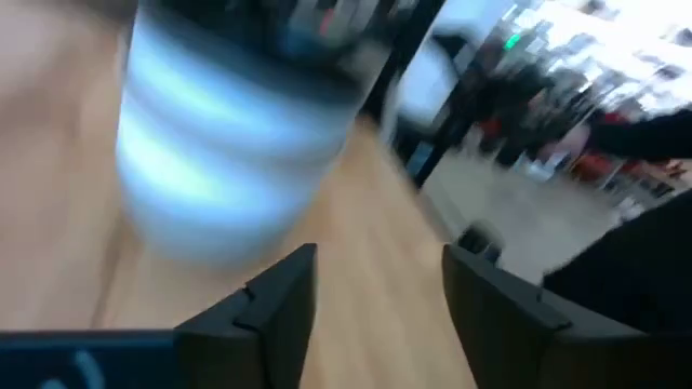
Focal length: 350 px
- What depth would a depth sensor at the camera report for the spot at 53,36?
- 38.2 centimeters
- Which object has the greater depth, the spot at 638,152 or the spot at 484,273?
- the spot at 638,152
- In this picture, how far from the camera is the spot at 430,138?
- 88.0 centimeters
